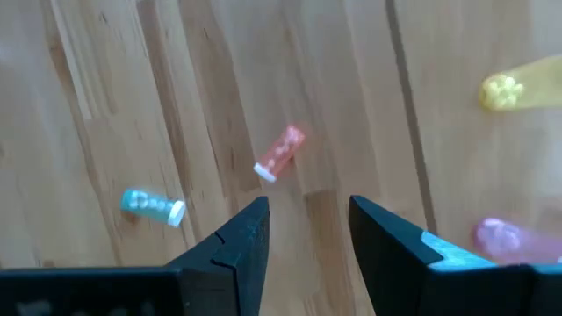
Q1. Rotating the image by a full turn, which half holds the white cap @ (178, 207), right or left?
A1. Left.

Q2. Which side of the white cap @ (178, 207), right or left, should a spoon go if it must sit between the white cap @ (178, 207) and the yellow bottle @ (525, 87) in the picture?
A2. Right.

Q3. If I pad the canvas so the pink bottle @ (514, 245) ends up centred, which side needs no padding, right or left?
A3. Left.

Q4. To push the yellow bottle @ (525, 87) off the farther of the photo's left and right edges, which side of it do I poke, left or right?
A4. Right.

